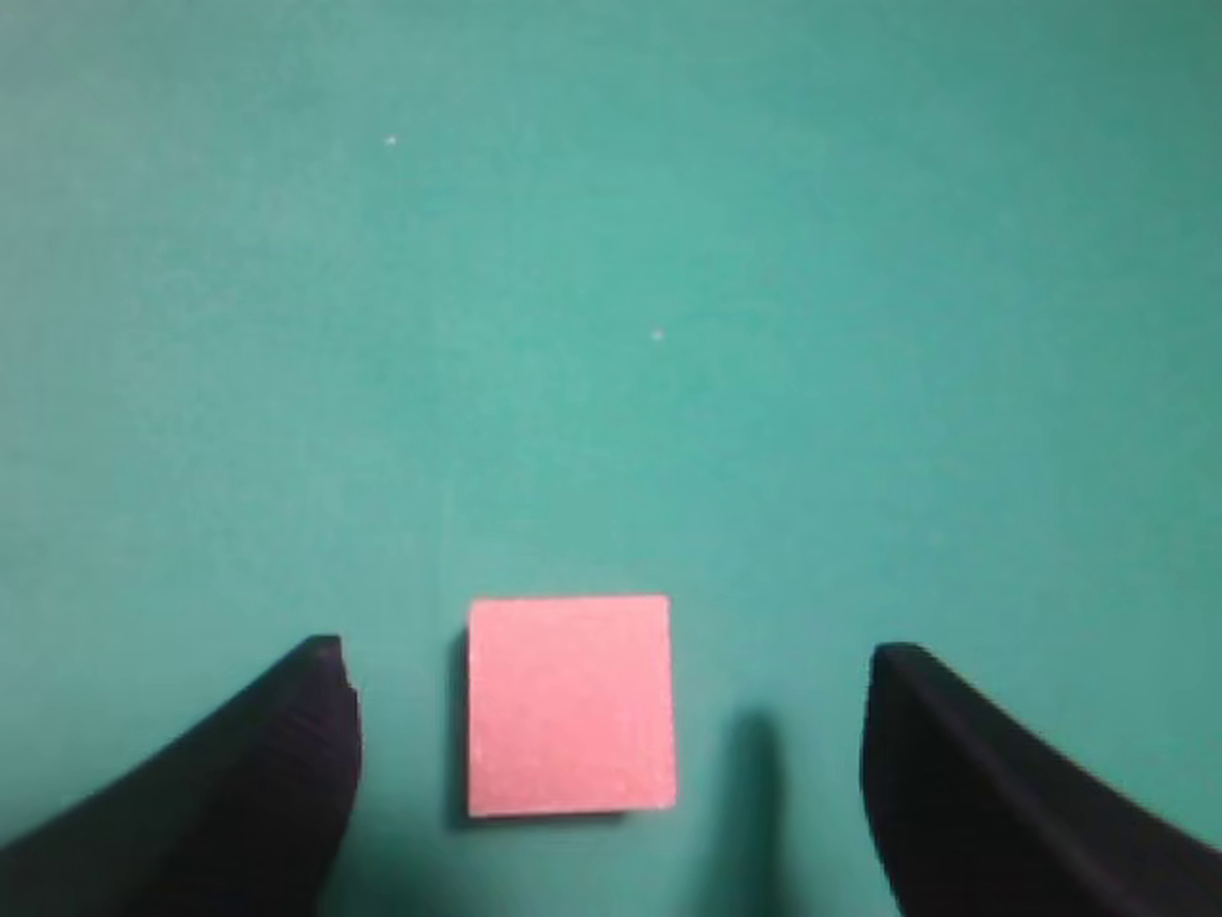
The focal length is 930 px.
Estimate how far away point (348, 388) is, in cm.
18.5
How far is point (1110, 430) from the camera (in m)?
0.193
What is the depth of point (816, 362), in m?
0.193
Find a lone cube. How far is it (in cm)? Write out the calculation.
Location: (571, 703)
Edges: (567, 596), (572, 814)
Span in the image = sqrt((572 - 567)^2 + (814 - 596)^2) = 218 px
Real span ≈ 3.2 cm
Depth = focal length * real span / span in the image = 930 * 3.2 / 218 = 13.7 cm
